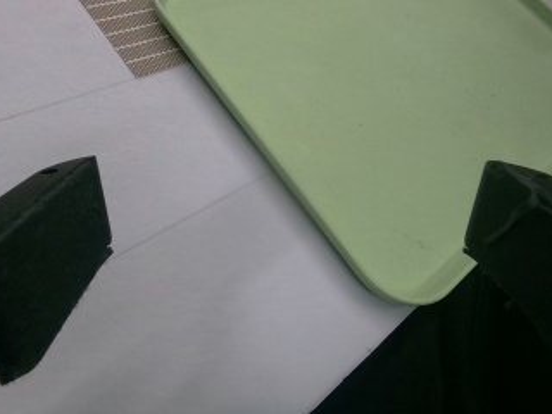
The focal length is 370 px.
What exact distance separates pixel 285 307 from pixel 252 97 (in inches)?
5.10

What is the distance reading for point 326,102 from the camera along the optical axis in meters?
0.250

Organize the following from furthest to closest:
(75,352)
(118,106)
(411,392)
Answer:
(118,106) > (411,392) > (75,352)

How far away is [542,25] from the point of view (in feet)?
1.280

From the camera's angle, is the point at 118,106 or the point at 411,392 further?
the point at 118,106

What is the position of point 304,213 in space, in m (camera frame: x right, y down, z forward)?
(0.016, 0.003, 0.211)

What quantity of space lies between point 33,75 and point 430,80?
0.272m

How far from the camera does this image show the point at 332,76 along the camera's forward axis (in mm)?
263

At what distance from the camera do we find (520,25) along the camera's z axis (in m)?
0.378

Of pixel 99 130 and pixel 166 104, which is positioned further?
pixel 166 104

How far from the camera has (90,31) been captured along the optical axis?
0.729 ft

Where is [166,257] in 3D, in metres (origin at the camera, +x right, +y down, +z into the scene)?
(-0.052, 0.024, 0.174)

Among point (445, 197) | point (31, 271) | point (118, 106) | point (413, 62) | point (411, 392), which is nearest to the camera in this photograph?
point (31, 271)

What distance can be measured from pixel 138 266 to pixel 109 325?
1.10 inches

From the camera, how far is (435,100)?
28.6 centimetres

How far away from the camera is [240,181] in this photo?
20.7cm

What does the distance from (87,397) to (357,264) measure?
13.5 cm

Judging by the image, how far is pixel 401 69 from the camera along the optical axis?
0.953 feet

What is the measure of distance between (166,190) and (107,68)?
88 mm

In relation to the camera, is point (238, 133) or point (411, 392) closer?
point (411, 392)

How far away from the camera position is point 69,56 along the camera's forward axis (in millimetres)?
209

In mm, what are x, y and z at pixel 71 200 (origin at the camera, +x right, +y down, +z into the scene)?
(-41, -1, 73)

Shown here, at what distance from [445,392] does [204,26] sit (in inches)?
10.23
